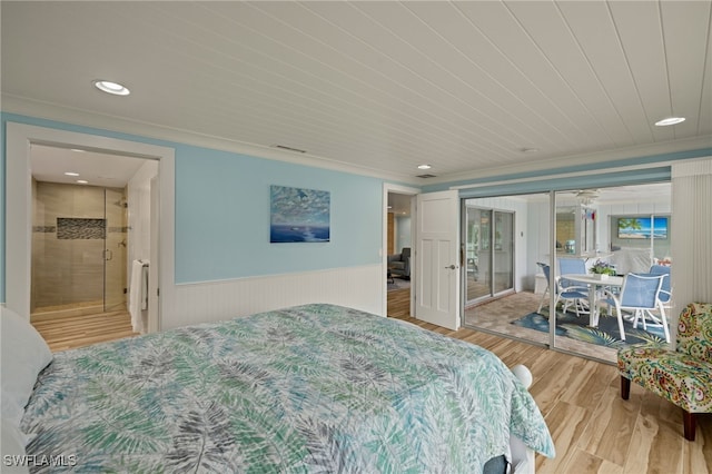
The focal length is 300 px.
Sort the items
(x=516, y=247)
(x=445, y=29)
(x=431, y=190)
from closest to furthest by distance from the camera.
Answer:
1. (x=445, y=29)
2. (x=431, y=190)
3. (x=516, y=247)

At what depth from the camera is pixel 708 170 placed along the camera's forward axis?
2.62 metres

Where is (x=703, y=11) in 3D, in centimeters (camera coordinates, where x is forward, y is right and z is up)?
(118, 135, 88)

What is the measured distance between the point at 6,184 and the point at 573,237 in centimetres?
772

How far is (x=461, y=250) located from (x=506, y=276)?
101 inches

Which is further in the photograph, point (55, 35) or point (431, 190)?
point (431, 190)

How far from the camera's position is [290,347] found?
1.71m

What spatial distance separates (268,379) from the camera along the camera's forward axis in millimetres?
1326

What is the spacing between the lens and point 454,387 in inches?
53.8

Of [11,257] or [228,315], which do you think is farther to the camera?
[228,315]

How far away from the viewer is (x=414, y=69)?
1.62 m

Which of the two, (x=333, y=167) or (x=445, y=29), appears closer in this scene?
(x=445, y=29)

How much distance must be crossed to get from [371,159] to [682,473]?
3474 mm

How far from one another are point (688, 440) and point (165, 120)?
14.7 ft

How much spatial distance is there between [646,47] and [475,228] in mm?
4493

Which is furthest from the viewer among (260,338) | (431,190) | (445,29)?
(431,190)

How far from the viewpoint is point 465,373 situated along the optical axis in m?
1.45

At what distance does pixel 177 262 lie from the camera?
2707mm

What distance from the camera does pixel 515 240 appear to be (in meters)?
6.52

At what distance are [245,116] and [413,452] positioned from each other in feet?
7.68

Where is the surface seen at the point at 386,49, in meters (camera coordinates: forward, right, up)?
(1.44, 0.15, 0.89)

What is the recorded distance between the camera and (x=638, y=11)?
1182 millimetres

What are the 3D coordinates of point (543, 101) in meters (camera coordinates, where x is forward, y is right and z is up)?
(2.02, 1.25, 0.90)
